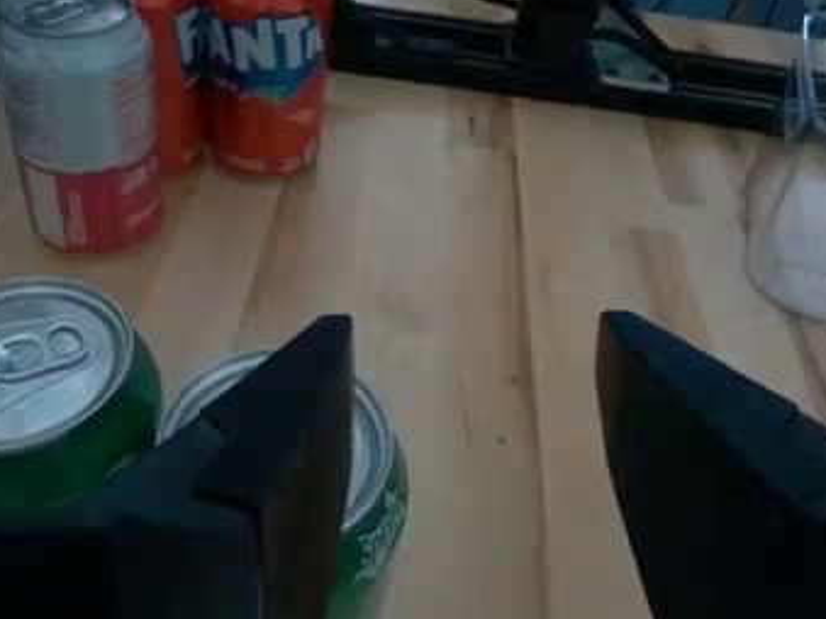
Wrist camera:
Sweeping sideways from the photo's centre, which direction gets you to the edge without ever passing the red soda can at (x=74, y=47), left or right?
right
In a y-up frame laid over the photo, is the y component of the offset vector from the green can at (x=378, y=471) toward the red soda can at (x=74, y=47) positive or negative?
positive
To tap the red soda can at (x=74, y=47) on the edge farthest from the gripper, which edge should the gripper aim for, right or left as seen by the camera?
left
